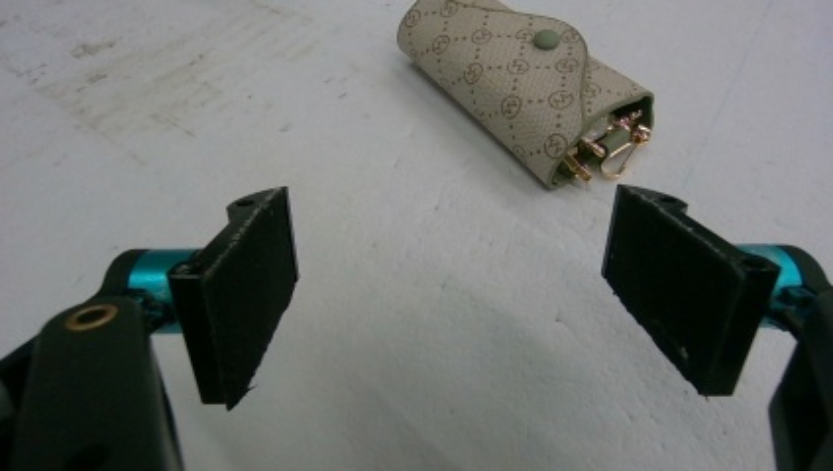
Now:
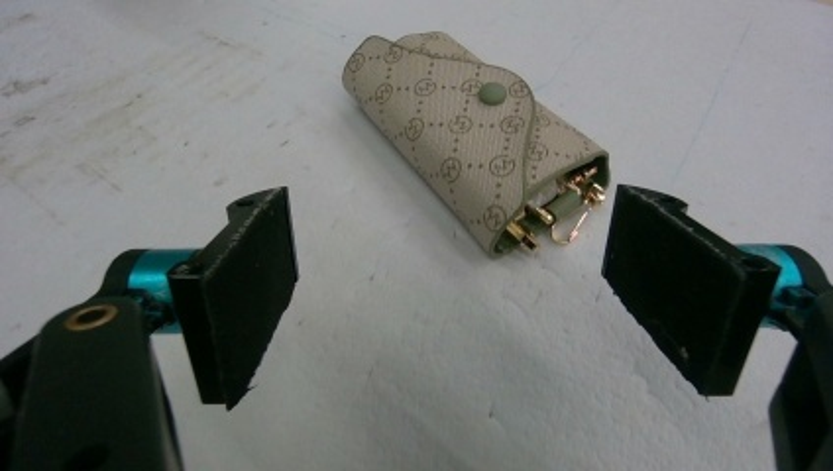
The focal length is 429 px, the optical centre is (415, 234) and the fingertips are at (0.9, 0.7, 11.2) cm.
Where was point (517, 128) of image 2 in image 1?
[572, 68]
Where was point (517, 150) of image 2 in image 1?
[574, 85]
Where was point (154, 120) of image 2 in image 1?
[217, 77]
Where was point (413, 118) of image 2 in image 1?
[472, 63]
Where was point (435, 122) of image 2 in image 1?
[493, 66]
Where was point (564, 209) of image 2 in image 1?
[615, 144]
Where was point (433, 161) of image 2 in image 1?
[492, 101]
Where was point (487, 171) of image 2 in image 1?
[546, 104]
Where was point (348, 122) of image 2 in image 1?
[401, 77]
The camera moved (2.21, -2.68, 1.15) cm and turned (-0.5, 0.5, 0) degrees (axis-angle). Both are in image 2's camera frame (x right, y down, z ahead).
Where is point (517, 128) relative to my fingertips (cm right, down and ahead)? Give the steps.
In image 1: (572, 68)
Lens distortion: small
Corrected for the turn = (572, 68) rotated by (0.5, -0.5, 0) degrees = (568, 64)
Shift in y = 64 - 128 = -64 px
Pixels from centre = 64 - 234 = -170 px
Depth = (focal length * move down - pixels from centre * move ahead) / shift = (429 * (-2.68) - (-170) * 1.15) / (-64) = (-1149.72 - (-195.5)) / (-64) = -954.22 / (-64) = 14.9 cm
Right of the camera = (x - centre x) * depth / focal length = (517 - 415) * 14.9 / 429 = 3.5 cm
Down from the camera = (y - centre y) * depth / focal length = (128 - 234) * 14.9 / 429 = -3.7 cm
Offset = (right, down, depth) - fingertips = (3.5, -3.7, 14.9) - (0.9, 0.7, 11.2) = (2.6, -4.4, 3.7) cm
Between the fingers? no
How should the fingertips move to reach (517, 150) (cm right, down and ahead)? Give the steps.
In image 1: (574, 85)
Lens distortion: small
Corrected for the turn = (574, 85) rotated by (0.5, -0.5, 0) degrees = (570, 81)
Shift in y = 81 - 150 = -69 px
Pixels from centre = 81 - 234 = -153 px
Depth = (focal length * move down - pixels from centre * move ahead) / shift = (429 * (-2.68) - (-153) * 1.15) / (-69) = (-1149.72 - (-175.95)) / (-69) = -973.77 / (-69) = 14.1 cm
Right of the camera = (x - centre x) * depth / focal length = (517 - 415) * 14.1 / 429 = 3.4 cm
Down from the camera = (y - centre y) * depth / focal length = (150 - 234) * 14.1 / 429 = -2.8 cm
Offset = (right, down, depth) - fingertips = (3.4, -2.8, 14.1) - (0.9, 0.7, 11.2) = (2.5, -3.5, 2.9) cm
Between the fingers? no
